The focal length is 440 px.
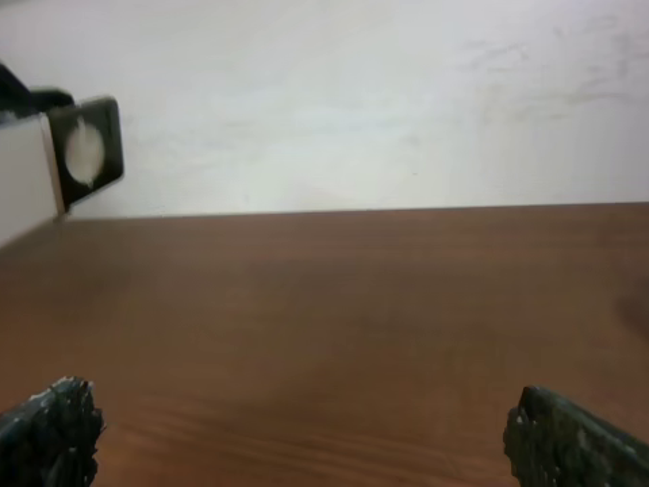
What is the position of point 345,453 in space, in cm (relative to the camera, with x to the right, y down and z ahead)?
(1.4, 14.1, 29.5)

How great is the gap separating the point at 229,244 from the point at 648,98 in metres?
0.534

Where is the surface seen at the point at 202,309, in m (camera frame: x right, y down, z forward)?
(-0.136, 0.073, 0.482)

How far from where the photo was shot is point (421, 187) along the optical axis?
613mm

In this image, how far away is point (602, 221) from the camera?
0.518 m

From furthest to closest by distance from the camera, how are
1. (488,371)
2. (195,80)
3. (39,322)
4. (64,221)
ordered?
1. (64,221)
2. (195,80)
3. (39,322)
4. (488,371)

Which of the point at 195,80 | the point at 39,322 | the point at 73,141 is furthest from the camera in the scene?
the point at 195,80

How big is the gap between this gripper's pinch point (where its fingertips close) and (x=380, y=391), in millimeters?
261

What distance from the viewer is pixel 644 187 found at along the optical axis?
1.756ft

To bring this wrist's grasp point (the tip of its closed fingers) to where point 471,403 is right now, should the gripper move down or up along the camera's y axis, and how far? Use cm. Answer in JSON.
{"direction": "down", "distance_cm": 8.0}

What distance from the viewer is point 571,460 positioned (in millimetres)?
77

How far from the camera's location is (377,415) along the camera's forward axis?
0.320 m

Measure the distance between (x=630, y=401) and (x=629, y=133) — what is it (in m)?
0.348

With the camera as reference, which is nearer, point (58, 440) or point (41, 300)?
point (58, 440)

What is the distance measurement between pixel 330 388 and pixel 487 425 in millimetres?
117

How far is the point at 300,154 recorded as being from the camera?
0.638m

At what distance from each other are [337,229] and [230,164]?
205 mm

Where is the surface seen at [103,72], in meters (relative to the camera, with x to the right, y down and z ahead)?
(-0.344, -0.266, 0.664)

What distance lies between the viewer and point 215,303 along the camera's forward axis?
19.14 inches

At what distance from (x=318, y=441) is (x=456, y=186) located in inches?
15.97

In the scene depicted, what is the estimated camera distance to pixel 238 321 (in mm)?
450

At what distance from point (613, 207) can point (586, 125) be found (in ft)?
0.354

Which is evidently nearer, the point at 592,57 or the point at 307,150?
the point at 592,57

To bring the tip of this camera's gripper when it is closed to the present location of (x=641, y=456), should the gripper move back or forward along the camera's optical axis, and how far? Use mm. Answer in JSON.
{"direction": "back", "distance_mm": 30}

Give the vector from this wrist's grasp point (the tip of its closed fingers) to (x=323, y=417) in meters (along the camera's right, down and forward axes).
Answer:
(0.003, 0.094, 0.231)

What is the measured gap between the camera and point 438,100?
0.552 meters

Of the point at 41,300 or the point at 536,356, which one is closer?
the point at 536,356
